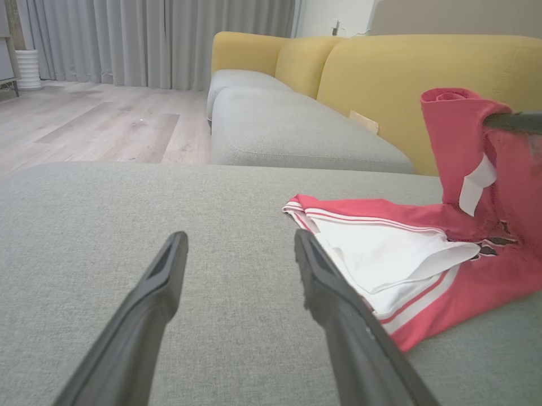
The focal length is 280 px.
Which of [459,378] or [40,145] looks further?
[40,145]

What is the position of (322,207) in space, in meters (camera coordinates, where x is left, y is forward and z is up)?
(-0.061, 0.344, -0.006)

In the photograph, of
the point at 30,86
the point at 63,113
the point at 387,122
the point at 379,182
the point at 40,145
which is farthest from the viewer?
the point at 30,86

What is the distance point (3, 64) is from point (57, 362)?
3.076 m

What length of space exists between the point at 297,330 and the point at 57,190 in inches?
13.95

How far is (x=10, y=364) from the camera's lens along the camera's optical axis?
0.511ft

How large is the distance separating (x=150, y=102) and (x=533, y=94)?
2718 millimetres

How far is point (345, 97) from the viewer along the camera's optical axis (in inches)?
53.78

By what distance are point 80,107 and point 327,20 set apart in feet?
7.254

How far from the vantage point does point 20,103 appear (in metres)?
2.046

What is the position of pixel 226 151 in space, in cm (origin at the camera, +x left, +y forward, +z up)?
(12.3, 74.9, 14.0)

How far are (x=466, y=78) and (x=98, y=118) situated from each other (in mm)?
2190

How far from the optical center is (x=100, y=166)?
0.435 m

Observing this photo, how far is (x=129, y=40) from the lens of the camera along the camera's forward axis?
3.163 meters

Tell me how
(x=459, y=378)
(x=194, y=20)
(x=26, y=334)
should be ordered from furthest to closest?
(x=194, y=20), (x=459, y=378), (x=26, y=334)

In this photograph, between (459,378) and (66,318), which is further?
(459,378)

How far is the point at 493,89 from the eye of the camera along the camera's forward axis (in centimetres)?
69.5

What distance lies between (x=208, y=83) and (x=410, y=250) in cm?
379.3

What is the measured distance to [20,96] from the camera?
2.237 meters

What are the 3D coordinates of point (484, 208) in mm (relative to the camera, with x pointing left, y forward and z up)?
(-227, 313, -6)

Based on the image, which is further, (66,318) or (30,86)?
(30,86)

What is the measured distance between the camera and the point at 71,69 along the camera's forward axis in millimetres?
3162

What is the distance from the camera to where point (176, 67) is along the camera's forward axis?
135.17 inches
